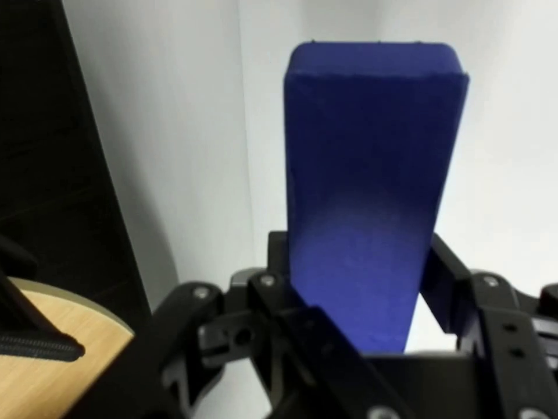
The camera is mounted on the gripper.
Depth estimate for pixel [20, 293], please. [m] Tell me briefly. The z-distance from the camera to pixel [20, 293] is 0.46 meters.
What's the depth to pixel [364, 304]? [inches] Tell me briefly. The distance between the lens and pixel [364, 304] is 6 inches.
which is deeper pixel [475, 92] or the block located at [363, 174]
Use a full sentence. Of pixel [475, 92] and the block located at [363, 174], the more distant from the viewpoint is pixel [475, 92].
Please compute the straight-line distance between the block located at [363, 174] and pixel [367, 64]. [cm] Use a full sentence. In the real scene, the block located at [363, 174] and pixel [367, 64] are separated by 3 centimeters, point to point.
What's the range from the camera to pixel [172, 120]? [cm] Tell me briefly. The z-distance from the camera to pixel [172, 120] is 75 centimeters.
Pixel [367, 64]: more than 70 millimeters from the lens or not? yes
